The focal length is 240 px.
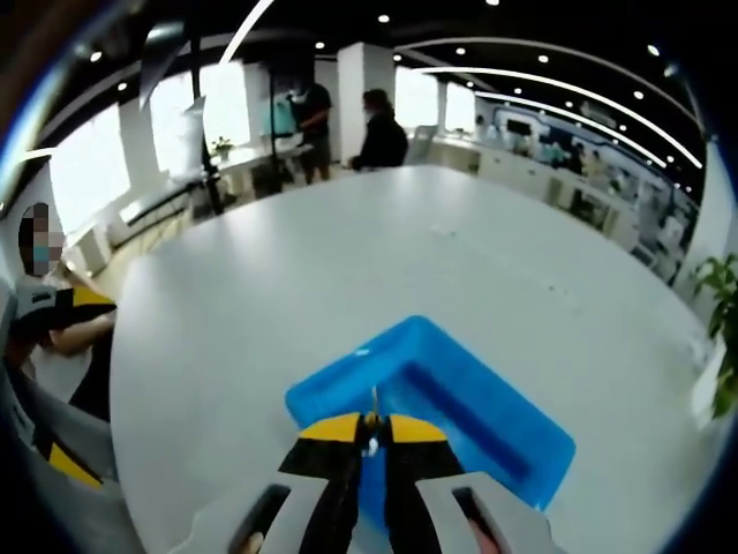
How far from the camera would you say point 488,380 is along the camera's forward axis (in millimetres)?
153

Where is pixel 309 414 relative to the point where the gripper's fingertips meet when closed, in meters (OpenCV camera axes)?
(-0.044, 0.016, 0.016)

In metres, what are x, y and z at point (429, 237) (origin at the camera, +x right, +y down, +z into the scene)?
(0.102, -0.100, 0.416)

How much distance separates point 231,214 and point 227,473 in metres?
0.59

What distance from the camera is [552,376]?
199 millimetres

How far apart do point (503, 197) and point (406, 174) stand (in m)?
0.34

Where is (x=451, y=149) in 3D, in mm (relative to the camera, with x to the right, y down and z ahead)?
(1000, -1811, 2568)

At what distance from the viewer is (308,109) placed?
61.87 inches

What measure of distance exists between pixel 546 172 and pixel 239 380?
8.143 feet

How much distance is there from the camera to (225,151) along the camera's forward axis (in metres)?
1.98

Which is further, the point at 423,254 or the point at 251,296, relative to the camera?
the point at 423,254

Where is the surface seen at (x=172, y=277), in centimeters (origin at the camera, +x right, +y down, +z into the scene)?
(-35.9, -3.0, 33.4)

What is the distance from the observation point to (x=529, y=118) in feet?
9.15

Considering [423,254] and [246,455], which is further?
[423,254]

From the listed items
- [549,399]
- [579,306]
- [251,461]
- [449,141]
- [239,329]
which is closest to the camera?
[251,461]

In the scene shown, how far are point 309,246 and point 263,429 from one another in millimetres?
295

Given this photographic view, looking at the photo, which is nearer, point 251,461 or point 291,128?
point 251,461

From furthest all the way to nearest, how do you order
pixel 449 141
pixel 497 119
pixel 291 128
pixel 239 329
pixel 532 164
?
pixel 497 119
pixel 449 141
pixel 532 164
pixel 291 128
pixel 239 329

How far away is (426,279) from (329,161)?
227.7 centimetres

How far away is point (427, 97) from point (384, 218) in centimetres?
445.4

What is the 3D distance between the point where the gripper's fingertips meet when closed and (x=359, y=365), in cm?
5.2

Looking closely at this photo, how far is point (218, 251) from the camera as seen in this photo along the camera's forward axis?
39.3 centimetres

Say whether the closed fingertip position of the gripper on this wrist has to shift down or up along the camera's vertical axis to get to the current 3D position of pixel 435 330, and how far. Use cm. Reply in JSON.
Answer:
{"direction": "up", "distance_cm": 3.4}

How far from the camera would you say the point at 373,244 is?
0.39m

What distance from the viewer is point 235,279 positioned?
12.76 inches

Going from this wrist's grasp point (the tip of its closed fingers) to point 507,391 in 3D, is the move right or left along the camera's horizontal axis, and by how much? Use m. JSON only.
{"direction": "right", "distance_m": 0.090}

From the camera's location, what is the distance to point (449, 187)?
68.2 centimetres
